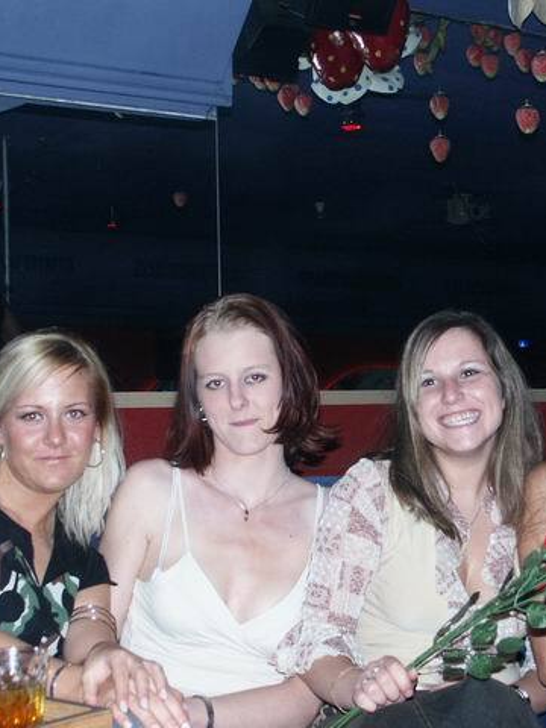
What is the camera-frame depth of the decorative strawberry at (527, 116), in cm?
225.0
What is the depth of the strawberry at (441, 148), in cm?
255.0
